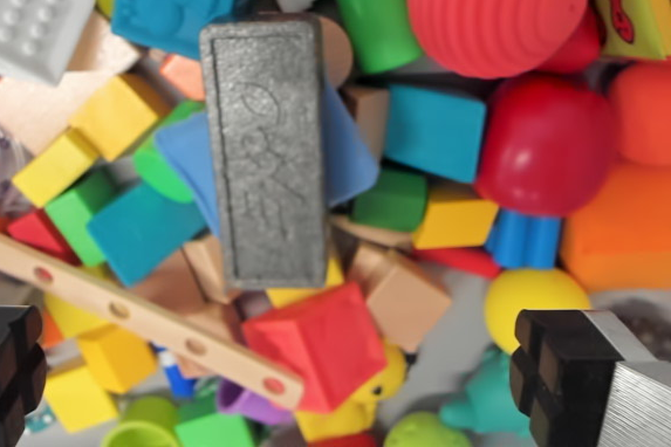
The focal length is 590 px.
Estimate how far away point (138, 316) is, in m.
0.344
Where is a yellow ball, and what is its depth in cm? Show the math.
Pixel: (534, 289)
Opposite edges: (487, 324), (569, 276)
Span in the image = sqrt((569 - 487)^2 + (324 - 276)^2) = 95 px
Physical span ≈ 5.7 cm
Depth = focal length * physical span / span in the image = 590 * 5.7 / 95 = 35.4 cm
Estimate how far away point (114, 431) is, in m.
0.407
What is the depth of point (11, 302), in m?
0.348
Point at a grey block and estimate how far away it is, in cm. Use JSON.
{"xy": [264, 61], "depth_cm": 25.2}
